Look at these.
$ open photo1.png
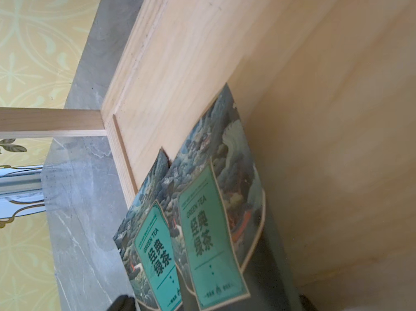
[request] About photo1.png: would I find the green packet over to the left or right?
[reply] left
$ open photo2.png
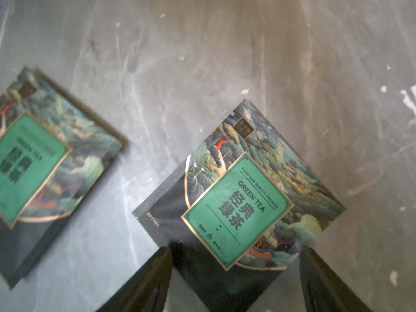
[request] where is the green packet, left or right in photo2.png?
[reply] left
